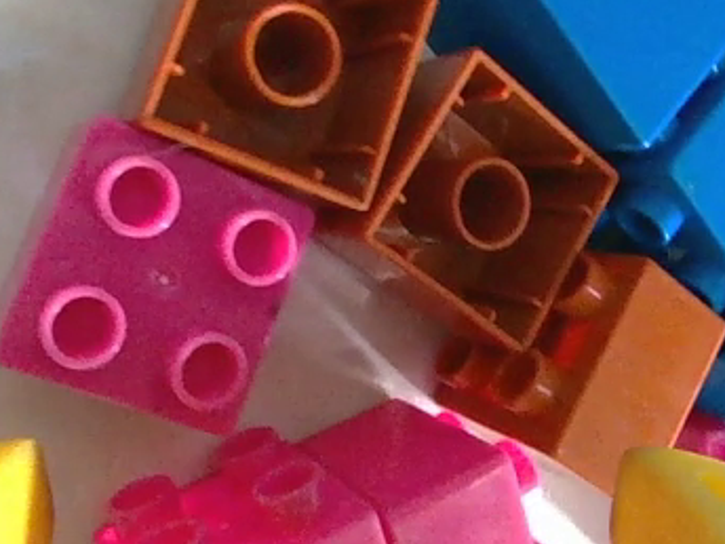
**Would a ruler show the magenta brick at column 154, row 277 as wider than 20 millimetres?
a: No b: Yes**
b

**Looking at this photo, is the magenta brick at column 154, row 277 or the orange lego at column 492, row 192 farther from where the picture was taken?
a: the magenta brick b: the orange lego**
b

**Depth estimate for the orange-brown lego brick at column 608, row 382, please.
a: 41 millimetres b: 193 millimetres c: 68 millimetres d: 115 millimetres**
d

